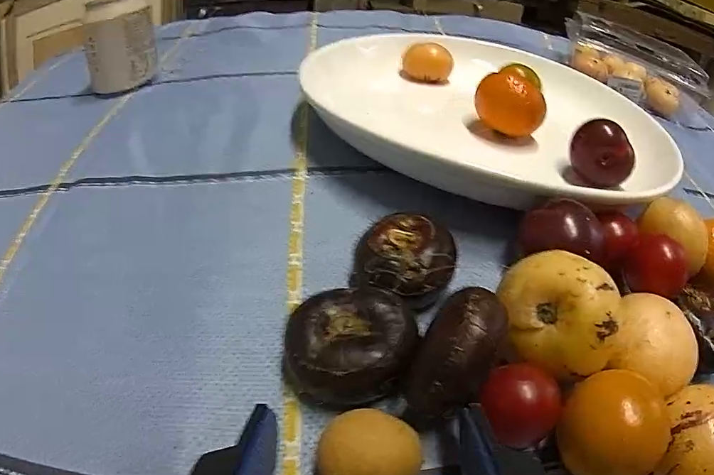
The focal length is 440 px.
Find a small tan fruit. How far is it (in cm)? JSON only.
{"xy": [369, 457], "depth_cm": 10.6}
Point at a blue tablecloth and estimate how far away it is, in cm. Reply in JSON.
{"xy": [83, 281], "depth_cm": 16.6}
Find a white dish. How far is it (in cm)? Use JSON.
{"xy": [368, 104], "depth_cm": 27.4}
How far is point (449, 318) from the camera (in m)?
0.120
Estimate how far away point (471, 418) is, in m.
0.112
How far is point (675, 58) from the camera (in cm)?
35.5
